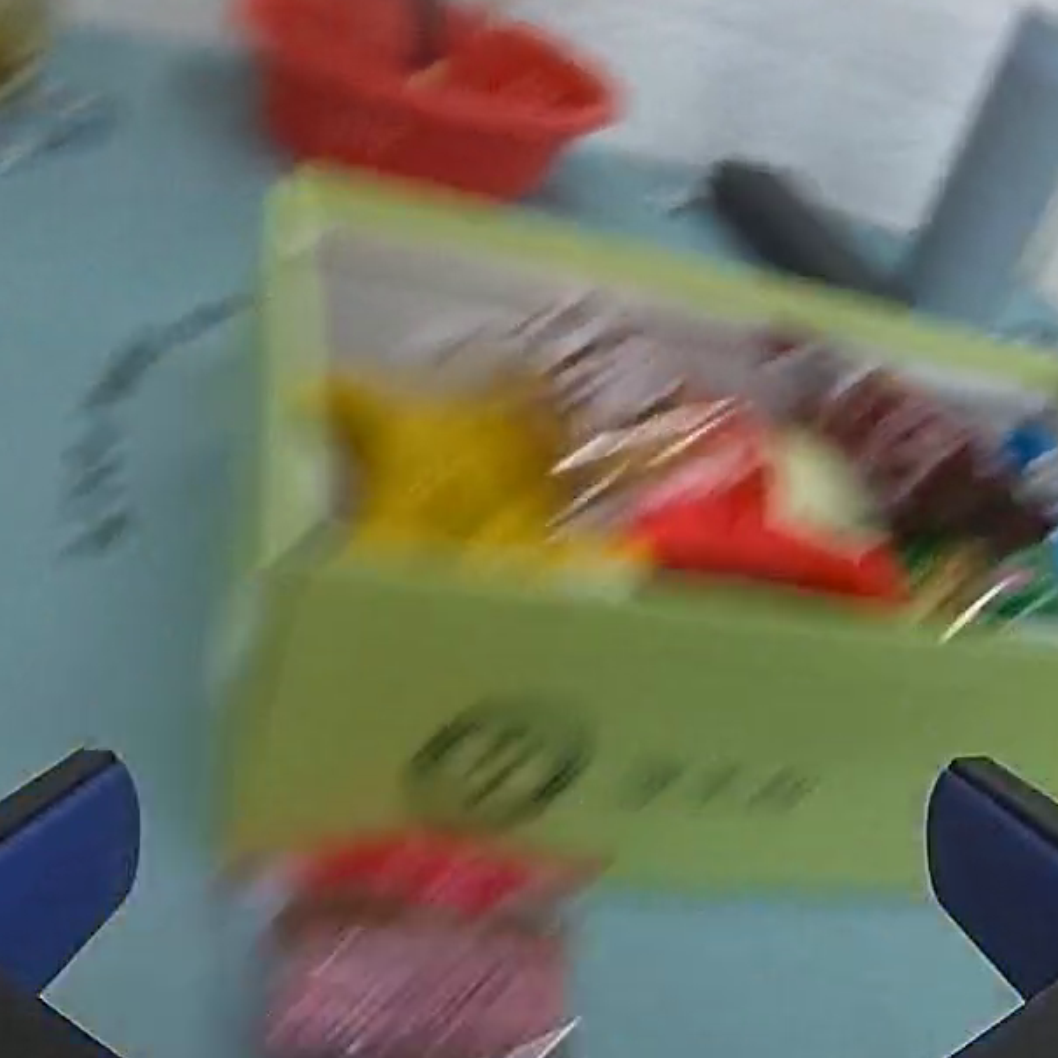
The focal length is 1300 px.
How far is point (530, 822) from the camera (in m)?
0.270
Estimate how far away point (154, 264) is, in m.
0.464
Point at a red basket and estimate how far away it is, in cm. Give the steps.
Pixel: (483, 119)
Opposite edges: (256, 53), (604, 124)
Size in pixels = sqrt((604 - 256)^2 + (124 - 53)^2) = 355 px
Actual size ≈ 15.7 cm
Distance = focal length * actual size / size in pixels = 1300 * 15.7 / 355 = 57.5 cm
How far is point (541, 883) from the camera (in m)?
0.257
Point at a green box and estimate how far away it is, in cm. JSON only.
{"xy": [726, 735], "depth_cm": 26.4}
